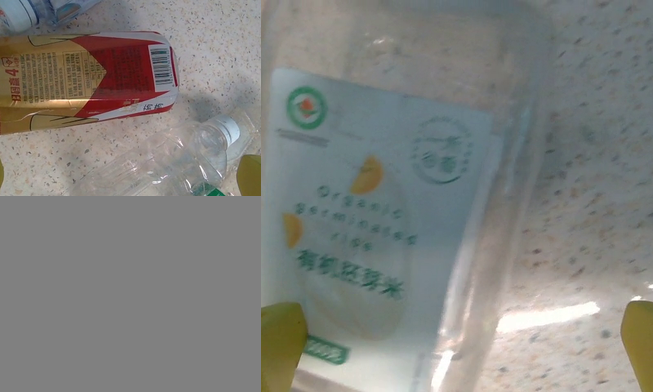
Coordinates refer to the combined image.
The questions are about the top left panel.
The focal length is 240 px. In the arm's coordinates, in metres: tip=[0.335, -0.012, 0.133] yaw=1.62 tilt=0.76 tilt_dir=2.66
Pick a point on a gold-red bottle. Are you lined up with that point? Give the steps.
Gold-red bottle: pixel (73, 82)
Where the gripper would land if lowered vertically: (58, 139)
Offset right in the picture: about -0.006 m (measured in the arm's xy plane; from this camera angle, the point appears right of the landing spot)
Offset up in the picture: about 0.040 m
Picture right, in the arm's axes = (cos(yaw), sin(yaw)) = (cos(1.62), sin(1.62)) = (-0.049, 0.999)
Picture up, in the arm's axes = (-sin(yaw), cos(yaw)) = (-0.999, -0.049)
Move = offset right * picture right + offset up * picture up = -0.006 * (-0.049, 0.999) + 0.040 * (-0.999, -0.049) = (-0.040, -0.008) m
New position = tip + move = (0.335, -0.012) + (-0.040, -0.008) = (0.295, -0.020) m
Length of the move = sqrt((-0.040)^2 + (-0.008)^2) = 0.041 m
Lined up (within 0.02 m)? 0.041 >= 0.02, so no
